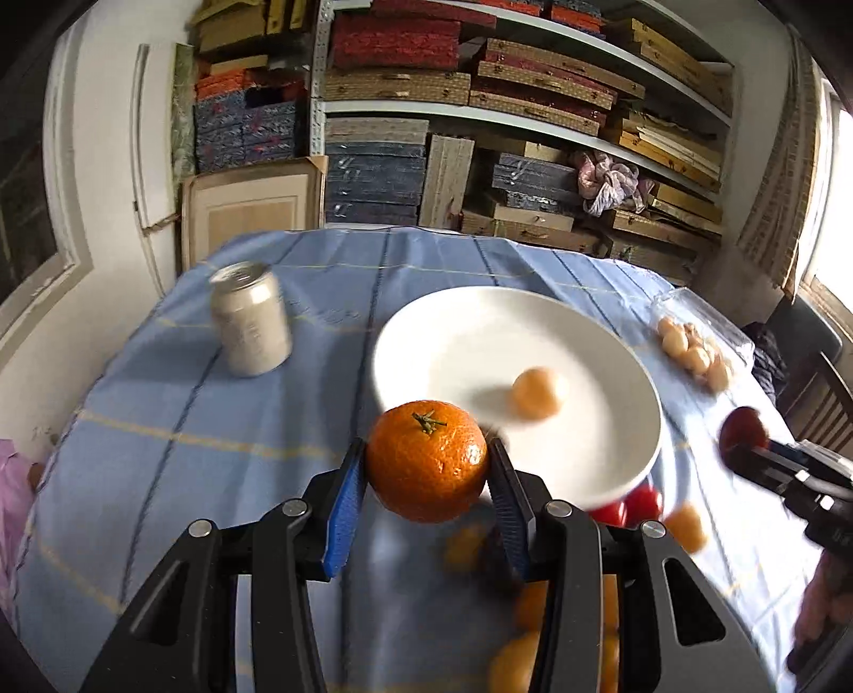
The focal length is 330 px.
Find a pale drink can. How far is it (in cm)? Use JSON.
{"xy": [251, 320], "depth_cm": 23.7}
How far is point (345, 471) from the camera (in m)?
0.10
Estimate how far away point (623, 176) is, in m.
1.03
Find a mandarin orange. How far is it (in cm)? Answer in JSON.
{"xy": [427, 461], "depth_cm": 10.1}
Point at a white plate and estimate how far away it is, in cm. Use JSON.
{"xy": [613, 464], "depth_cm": 21.8}
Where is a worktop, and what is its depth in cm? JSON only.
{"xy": [160, 427], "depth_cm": 21.5}
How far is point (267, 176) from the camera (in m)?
1.01
